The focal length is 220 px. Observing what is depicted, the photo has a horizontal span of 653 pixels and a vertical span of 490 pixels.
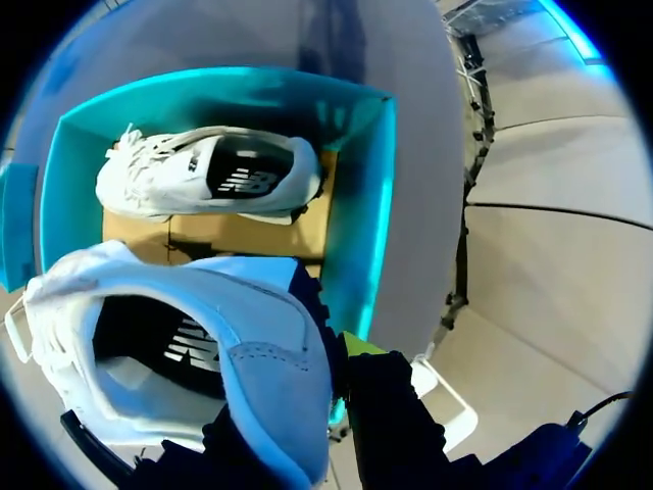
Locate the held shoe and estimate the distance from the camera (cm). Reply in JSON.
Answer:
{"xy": [205, 177], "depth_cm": 13.5}

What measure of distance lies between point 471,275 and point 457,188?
1.113 meters

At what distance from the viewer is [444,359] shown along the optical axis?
115.8 cm

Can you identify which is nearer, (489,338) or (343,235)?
(343,235)

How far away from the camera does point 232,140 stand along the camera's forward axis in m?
0.161

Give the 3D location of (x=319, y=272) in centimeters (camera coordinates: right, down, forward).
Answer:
(-0.7, 2.9, 28.1)

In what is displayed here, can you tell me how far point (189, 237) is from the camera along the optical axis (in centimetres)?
23.8

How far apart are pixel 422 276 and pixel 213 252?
1.027 feet

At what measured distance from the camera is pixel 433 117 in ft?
0.939

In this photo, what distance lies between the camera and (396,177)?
0.947 feet

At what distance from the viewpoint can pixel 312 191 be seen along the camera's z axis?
0.566 feet

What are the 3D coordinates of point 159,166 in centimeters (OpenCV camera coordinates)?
(-14.8, -7.4, 14.1)

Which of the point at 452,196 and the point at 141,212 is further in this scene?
the point at 452,196

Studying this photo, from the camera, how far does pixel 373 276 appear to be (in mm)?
148

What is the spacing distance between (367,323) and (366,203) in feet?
0.299

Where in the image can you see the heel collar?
[277,379]

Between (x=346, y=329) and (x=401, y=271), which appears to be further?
(x=401, y=271)

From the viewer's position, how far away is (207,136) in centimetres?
14.2

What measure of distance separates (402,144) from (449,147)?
0.344 ft
